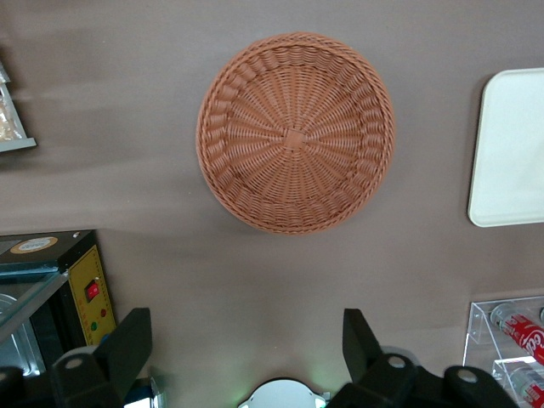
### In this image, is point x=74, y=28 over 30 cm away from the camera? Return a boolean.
True

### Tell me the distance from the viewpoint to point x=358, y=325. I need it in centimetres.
12.9

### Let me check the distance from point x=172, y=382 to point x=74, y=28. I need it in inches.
25.8

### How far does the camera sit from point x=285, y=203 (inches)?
21.9

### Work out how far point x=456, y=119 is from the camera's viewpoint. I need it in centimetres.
54.2

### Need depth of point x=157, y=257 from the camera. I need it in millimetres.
588

